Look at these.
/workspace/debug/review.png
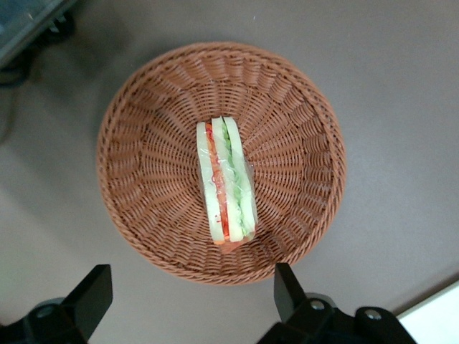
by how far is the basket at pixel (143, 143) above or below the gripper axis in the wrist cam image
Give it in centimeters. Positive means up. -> 6.0
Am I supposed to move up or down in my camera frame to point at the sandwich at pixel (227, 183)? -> up
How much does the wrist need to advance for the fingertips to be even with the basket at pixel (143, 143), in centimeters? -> 21.6
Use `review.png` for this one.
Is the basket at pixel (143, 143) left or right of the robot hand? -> left
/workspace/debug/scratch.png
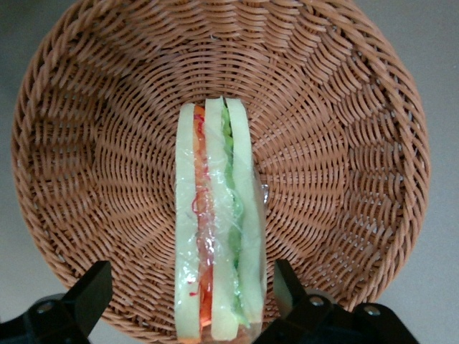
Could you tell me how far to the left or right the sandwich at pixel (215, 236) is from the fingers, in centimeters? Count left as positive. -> -0.3
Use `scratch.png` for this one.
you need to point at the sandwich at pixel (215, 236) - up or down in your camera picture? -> up
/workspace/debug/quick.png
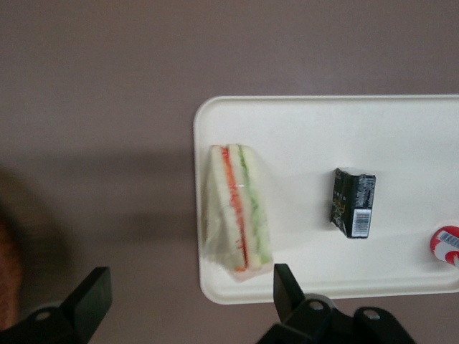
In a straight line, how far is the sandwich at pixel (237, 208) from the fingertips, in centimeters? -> 13.2
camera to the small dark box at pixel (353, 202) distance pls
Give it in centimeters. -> 30.2
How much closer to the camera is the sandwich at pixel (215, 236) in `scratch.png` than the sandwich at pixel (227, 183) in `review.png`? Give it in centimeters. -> 13.6
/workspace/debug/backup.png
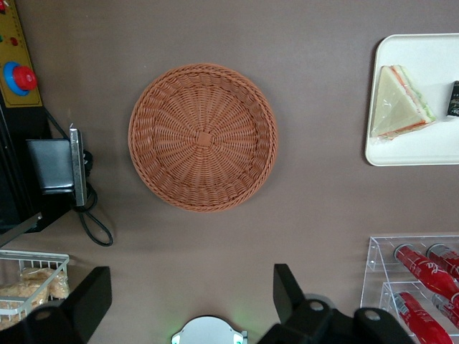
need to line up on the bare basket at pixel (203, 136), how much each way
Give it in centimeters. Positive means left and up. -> (4.4, 6.3)
